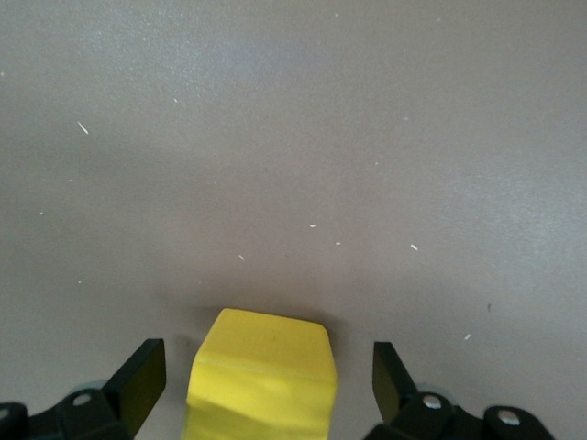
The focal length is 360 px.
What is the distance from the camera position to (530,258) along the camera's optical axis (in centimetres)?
16.4

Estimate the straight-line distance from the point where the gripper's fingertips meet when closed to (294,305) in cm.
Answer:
2.3

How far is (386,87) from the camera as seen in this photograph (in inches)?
6.17

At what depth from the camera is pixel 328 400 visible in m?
0.112

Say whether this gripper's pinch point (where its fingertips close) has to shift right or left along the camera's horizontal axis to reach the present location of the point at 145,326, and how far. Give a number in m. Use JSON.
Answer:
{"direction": "left", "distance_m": 0.059}

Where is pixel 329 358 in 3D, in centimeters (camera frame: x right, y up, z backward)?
(1.2, -5.0, -12.8)

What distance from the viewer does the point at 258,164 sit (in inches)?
6.24

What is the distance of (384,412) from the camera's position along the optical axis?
127mm

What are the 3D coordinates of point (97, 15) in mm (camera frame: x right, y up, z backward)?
(-86, 89, -152)

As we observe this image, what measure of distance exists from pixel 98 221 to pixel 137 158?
0.034 m

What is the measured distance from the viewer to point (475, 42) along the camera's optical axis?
15.6cm

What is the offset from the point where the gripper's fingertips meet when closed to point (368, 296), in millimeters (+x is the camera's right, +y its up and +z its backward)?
(44, 25, -1)

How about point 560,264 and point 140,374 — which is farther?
point 560,264

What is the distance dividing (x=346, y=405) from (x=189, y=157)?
5.41 inches

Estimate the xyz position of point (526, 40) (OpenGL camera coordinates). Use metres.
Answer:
(0.102, 0.080, -0.156)

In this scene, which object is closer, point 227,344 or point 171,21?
point 227,344

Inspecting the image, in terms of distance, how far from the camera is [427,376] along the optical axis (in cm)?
16.8

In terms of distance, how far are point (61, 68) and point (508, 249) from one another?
0.711ft

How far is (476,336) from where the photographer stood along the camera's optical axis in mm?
167

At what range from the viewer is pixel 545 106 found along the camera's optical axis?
0.159 metres

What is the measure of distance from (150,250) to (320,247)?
77 mm

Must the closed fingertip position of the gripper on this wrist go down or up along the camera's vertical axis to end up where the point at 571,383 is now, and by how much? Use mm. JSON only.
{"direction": "down", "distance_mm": 19}

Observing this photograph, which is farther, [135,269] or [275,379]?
[135,269]

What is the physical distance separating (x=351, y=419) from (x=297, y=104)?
0.491 feet
